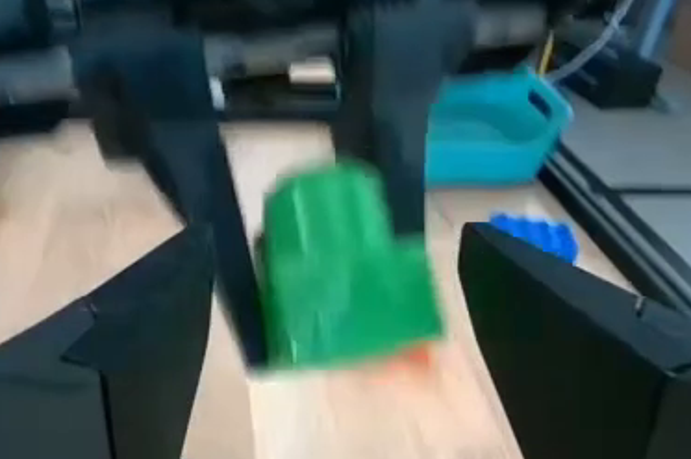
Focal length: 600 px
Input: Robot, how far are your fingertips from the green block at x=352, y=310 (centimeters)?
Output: About 1.2 centimeters from the green block at x=352, y=310.
